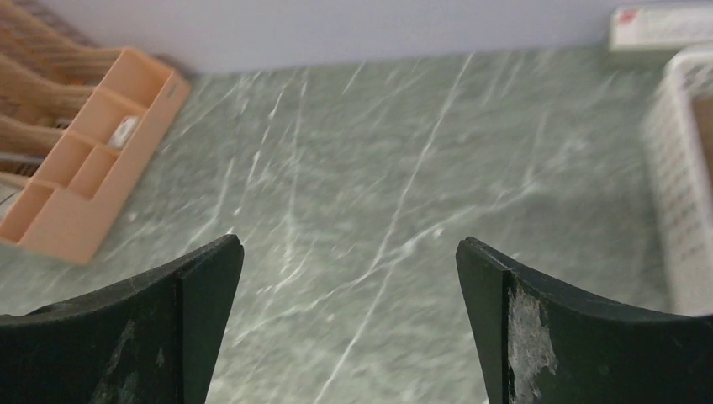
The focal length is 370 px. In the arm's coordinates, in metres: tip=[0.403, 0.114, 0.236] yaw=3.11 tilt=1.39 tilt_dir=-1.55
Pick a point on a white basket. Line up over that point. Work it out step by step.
White basket: at (677, 159)
Where the gripper would land: (428, 335)
Error right in the image ≈ 0.218 m
Error up in the image ≈ 0.114 m
Image right, in the arm's axes = (cos(yaw), sin(yaw)) = (cos(3.11), sin(3.11)) = (-1.000, 0.032)
Image up, in the arm's axes = (-sin(yaw), cos(yaw)) = (-0.032, -1.000)
Move = error right * image right + error up * image up = 0.218 * (-1.000, 0.032) + 0.114 * (-0.032, -1.000) = (-0.222, -0.107) m
New position = tip + move = (0.403, 0.114) + (-0.222, -0.107) = (0.181, 0.007) m
Distance to move = sqrt((-0.222)^2 + (-0.107)^2) = 0.246 m
Already lined up (within 0.02 m)? 0.246 >= 0.02, so no
